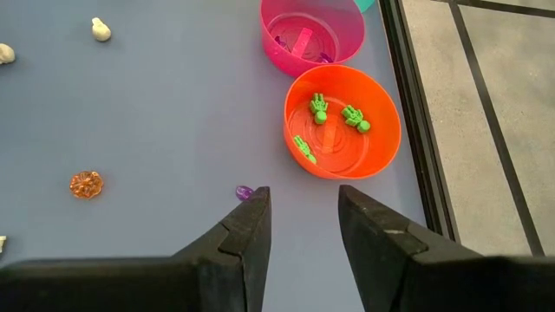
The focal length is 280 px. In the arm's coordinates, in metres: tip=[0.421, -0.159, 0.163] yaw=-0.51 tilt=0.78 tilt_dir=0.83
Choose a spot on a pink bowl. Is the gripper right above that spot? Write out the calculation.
Pink bowl: pixel (286, 56)
Where the gripper would land: (249, 241)
Gap right in the picture ≈ 0.027 m
Gap up in the picture ≈ 0.180 m
Picture right, in the arm's axes = (cos(yaw), sin(yaw)) = (cos(-0.51), sin(-0.51)) = (0.873, -0.488)
Picture up, in the arm's axes = (-sin(yaw), cos(yaw)) = (0.488, 0.873)
Move = gap right * picture right + gap up * picture up = 0.027 * (0.873, -0.488) + 0.180 * (0.488, 0.873) = (0.111, 0.144) m
Goal = tip + move = (0.421, -0.159) + (0.111, 0.144) = (0.532, -0.015) m
Distance to move = sqrt(0.111^2 + 0.144^2) = 0.182 m
Lined up (within 0.02 m)? 0.182 >= 0.02, so no
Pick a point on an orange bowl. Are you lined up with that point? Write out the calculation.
Orange bowl: pixel (381, 148)
Where the gripper would land: (249, 241)
Gap right in the picture ≈ 0.128 m
Gap up in the picture ≈ 0.091 m
Picture right, in the arm's axes = (cos(yaw), sin(yaw)) = (cos(-0.51), sin(-0.51)) = (0.873, -0.488)
Picture up, in the arm's axes = (-sin(yaw), cos(yaw)) = (0.488, 0.873)
Move = gap right * picture right + gap up * picture up = 0.128 * (0.873, -0.488) + 0.091 * (0.488, 0.873) = (0.156, 0.017) m
Goal = tip + move = (0.421, -0.159) + (0.156, 0.017) = (0.577, -0.142) m
Distance to move = sqrt(0.156^2 + 0.017^2) = 0.157 m
Lined up (within 0.02 m)? 0.157 >= 0.02, so no
